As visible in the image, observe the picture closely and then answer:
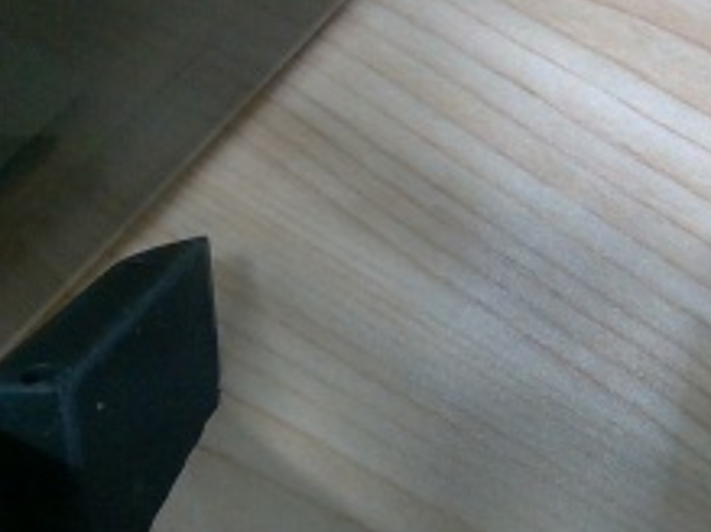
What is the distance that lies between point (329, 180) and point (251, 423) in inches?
1.64

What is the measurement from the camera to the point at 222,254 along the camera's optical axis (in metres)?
0.11

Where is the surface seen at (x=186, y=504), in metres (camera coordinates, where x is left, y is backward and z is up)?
(0.022, -0.098, -0.032)

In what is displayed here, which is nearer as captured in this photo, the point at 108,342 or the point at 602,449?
the point at 108,342

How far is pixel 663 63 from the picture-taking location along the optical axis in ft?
0.41

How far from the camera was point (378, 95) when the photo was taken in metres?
0.13

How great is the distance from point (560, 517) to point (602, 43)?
0.09m

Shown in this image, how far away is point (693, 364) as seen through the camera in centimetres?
9.9

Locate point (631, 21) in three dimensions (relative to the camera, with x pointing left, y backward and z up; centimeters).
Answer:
(-5.3, -13.0, 4.7)

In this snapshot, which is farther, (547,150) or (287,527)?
(547,150)

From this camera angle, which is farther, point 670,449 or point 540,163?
point 540,163

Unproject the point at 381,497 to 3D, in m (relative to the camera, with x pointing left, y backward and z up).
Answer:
(-0.004, -0.096, -0.031)

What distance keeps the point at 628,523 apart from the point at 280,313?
0.06m

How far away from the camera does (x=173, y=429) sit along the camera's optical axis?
80 millimetres

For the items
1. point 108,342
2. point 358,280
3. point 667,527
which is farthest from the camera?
point 358,280

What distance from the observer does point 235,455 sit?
3.94 inches

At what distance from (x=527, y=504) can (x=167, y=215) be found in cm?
7.2

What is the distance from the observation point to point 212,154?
12.4 centimetres

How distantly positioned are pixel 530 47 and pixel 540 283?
0.05 m

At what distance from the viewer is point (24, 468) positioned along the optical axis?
0.209 feet

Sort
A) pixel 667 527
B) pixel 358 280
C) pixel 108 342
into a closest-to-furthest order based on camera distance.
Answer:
pixel 108 342 → pixel 667 527 → pixel 358 280

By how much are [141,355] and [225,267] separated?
0.04 m

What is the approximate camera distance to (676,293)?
104mm
